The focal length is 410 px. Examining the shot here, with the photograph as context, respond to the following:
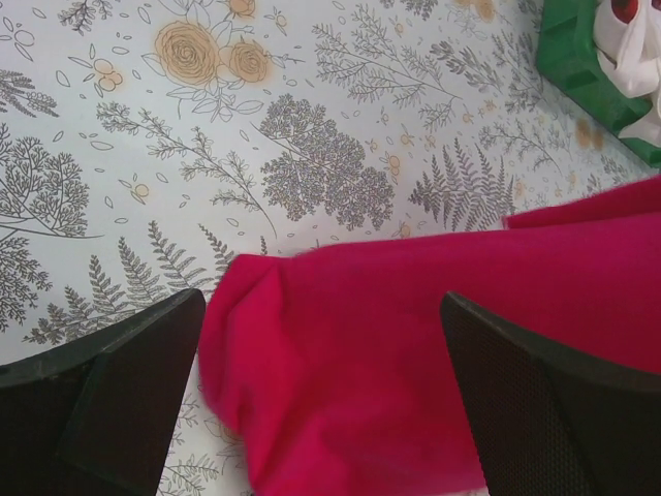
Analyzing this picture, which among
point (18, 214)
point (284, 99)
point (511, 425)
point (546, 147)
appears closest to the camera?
point (511, 425)

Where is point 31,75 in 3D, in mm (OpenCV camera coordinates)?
(-153, -93, 211)

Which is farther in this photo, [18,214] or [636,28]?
[636,28]

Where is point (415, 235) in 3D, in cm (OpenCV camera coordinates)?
(8.2, -1.5, 35.7)

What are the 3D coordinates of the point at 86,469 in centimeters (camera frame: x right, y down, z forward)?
(-4.7, 4.4, 8.0)

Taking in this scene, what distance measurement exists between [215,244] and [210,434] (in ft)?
0.40

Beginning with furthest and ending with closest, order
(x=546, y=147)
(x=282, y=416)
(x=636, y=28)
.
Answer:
1. (x=546, y=147)
2. (x=636, y=28)
3. (x=282, y=416)

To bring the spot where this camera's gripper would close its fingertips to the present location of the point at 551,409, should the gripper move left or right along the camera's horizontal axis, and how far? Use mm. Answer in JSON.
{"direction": "right", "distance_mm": 46}

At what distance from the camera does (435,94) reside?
372 mm

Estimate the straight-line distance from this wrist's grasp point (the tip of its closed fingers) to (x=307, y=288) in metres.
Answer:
0.11

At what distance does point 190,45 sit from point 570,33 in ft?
1.30

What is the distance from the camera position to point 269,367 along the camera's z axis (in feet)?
0.83

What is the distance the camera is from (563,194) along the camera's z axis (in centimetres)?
49.0

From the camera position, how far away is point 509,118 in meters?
0.43

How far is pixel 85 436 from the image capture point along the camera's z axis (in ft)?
0.26

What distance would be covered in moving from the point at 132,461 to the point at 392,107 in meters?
0.32

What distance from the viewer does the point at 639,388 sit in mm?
64

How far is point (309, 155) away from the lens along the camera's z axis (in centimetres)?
30.0

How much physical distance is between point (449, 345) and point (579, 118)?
1.674 ft

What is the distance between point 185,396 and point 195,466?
46 millimetres

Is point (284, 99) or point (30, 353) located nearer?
point (30, 353)

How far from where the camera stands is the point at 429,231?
36.6cm

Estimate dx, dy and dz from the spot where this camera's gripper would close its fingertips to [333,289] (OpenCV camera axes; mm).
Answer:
(8, 5, 94)

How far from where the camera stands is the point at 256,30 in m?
0.28

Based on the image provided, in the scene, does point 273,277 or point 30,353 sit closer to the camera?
point 30,353

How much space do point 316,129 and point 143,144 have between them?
12.4 cm

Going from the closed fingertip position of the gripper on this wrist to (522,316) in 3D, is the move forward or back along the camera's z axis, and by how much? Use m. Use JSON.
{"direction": "forward", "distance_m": 0.033}
